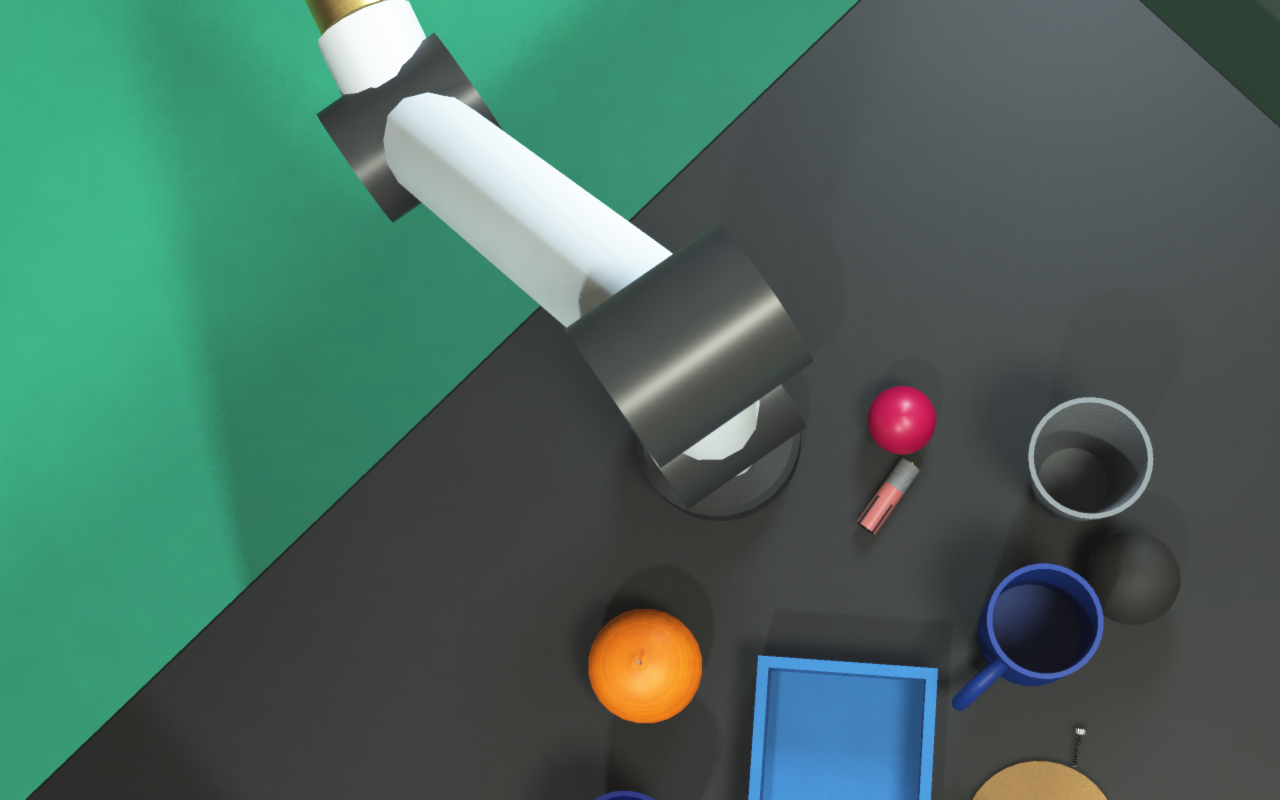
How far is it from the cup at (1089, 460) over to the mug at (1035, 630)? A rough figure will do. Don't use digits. Eleven centimetres.
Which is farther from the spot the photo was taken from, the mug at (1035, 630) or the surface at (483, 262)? The surface at (483, 262).
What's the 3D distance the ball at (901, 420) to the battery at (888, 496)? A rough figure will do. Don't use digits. Five centimetres.
